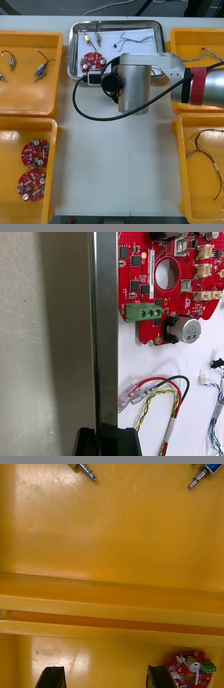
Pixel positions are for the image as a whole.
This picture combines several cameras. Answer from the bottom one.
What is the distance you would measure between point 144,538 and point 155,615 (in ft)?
0.31

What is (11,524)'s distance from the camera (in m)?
0.21

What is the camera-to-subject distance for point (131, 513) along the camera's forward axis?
21.8 centimetres

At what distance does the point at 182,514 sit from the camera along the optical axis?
0.22m

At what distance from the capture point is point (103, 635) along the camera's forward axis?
18.1cm

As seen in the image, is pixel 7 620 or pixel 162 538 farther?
pixel 162 538

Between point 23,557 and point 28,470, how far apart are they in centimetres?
9.6

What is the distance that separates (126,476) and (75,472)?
5.7cm

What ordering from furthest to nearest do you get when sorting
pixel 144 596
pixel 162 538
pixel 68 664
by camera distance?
pixel 68 664 > pixel 162 538 > pixel 144 596

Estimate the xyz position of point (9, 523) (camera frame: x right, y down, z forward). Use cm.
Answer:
(-12.0, -6.1, 21.4)

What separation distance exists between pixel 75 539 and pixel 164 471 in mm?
125

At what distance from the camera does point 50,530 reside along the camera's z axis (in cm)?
21.8

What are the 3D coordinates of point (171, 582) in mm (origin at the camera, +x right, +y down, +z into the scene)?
(76, 9, 238)

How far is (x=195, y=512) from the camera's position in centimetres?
22.0

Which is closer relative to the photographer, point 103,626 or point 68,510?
point 103,626

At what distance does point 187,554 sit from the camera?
231 millimetres

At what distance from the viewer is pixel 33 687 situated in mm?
265

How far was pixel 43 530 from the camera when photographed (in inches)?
8.56

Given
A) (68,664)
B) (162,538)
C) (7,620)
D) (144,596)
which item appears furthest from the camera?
(68,664)

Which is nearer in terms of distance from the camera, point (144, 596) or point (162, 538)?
point (144, 596)

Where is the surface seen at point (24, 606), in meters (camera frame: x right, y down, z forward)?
(-0.084, 0.030, 0.171)

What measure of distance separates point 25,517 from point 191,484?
0.19 meters

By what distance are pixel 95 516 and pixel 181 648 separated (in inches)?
8.43
